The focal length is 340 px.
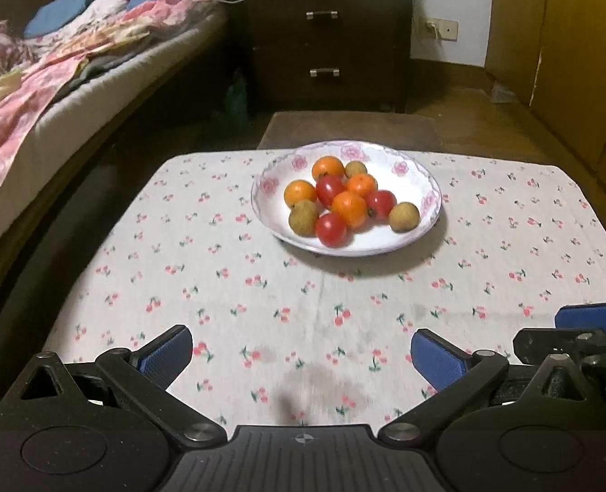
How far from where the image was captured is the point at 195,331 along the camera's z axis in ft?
0.838

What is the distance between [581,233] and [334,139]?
362 millimetres

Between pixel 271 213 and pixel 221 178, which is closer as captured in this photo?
pixel 271 213

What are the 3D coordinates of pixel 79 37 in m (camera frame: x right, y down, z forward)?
(-0.599, -0.566, 0.639)

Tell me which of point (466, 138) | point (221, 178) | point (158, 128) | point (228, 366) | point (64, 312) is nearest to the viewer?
point (228, 366)

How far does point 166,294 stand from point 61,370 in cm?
21.6

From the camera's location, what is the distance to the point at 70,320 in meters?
0.260

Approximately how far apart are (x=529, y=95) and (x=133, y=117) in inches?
47.23

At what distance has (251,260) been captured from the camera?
0.308 m

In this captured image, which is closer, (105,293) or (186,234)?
(105,293)

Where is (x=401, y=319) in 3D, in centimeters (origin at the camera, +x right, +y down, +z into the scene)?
(7.6, 5.7, 25.3)

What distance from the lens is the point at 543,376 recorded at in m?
0.070

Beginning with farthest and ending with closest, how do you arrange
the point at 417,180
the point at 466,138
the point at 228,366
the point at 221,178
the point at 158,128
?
the point at 466,138 > the point at 158,128 > the point at 221,178 > the point at 417,180 > the point at 228,366

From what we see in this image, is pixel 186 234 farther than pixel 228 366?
Yes

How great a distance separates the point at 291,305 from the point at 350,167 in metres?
0.171

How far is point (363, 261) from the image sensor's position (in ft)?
0.978

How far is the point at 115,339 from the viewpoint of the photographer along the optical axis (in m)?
0.249

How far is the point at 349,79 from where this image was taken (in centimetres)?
100.6

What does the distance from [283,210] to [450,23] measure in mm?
1361

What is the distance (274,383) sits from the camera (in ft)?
0.738

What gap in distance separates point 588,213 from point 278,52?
956 mm

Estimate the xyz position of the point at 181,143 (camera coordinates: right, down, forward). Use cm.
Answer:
(-24.0, -20.3, 62.3)

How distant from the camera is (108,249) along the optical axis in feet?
1.061
